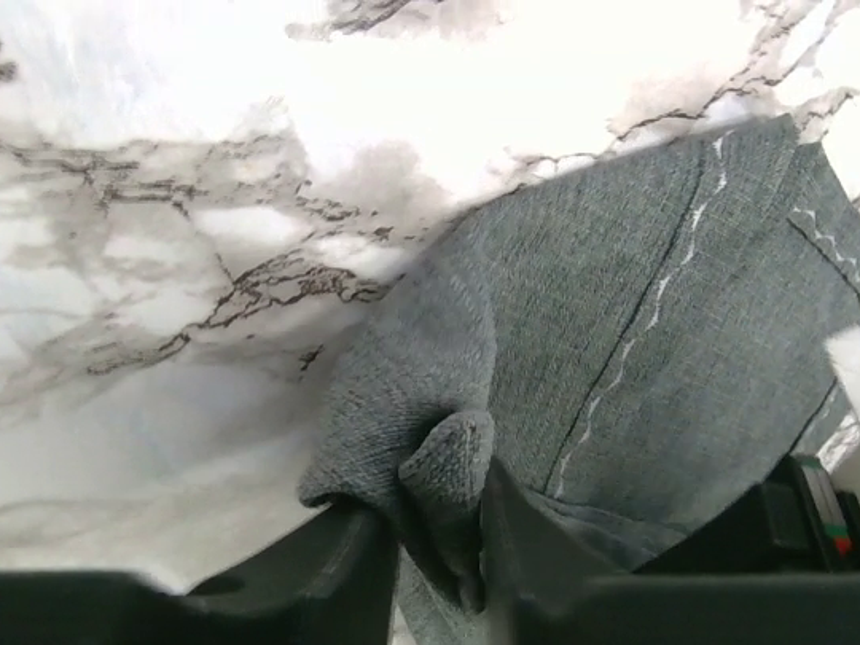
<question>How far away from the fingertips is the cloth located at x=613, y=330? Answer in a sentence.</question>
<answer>From the fingertips, the distance to the cloth located at x=613, y=330 comes to 9.0 centimeters.</answer>
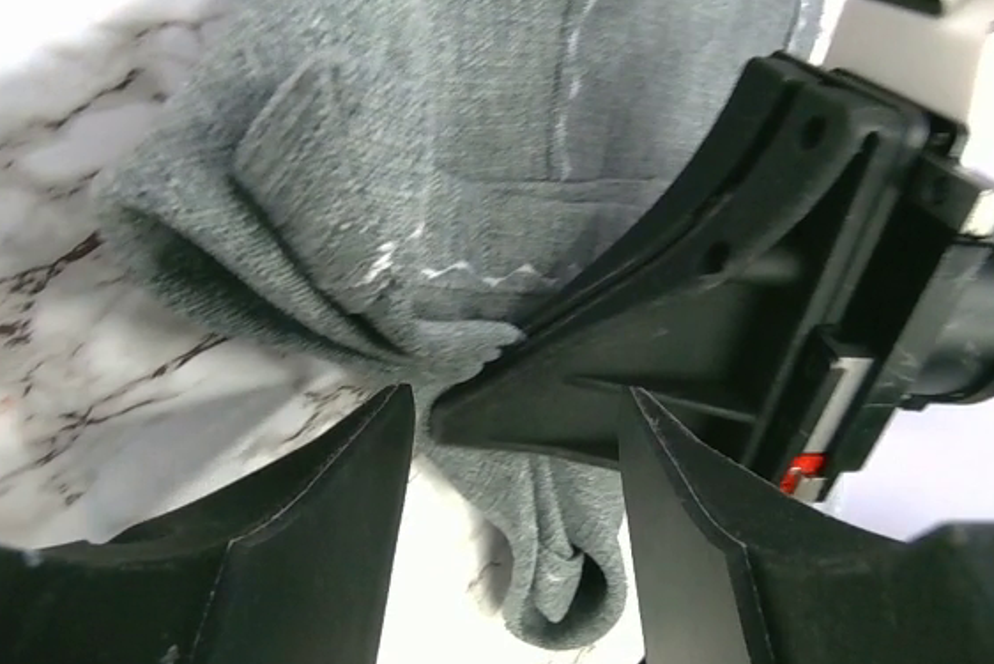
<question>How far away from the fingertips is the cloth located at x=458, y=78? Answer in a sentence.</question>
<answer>From the fingertips, the distance to the cloth located at x=458, y=78 comes to 7.9 centimeters.</answer>
